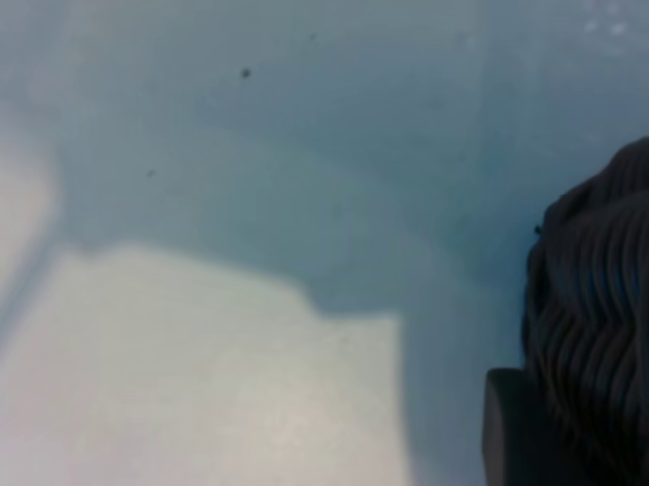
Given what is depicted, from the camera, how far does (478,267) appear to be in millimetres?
123

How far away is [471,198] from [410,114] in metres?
0.024

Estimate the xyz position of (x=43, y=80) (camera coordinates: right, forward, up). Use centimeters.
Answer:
(-5.9, 10.8, 3.1)

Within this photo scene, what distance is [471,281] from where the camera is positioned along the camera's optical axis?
0.124m

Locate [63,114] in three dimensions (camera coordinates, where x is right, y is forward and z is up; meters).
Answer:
(-0.055, 0.109, 0.024)

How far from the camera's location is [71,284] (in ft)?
0.382

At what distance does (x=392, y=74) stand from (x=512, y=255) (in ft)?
0.165

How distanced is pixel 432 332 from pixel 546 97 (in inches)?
2.34

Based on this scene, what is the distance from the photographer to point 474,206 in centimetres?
12.0

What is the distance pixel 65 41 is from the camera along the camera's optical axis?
10.7cm

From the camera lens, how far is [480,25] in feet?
0.369

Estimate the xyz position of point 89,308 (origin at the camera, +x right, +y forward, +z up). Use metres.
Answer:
(-0.054, 0.118, -0.018)

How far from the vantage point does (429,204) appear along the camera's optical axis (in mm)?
119

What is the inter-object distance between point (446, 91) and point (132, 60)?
0.066 m

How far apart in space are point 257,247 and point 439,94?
0.172 feet

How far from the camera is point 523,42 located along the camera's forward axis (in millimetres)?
114

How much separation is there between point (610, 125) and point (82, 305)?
0.410ft

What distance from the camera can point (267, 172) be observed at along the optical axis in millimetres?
115
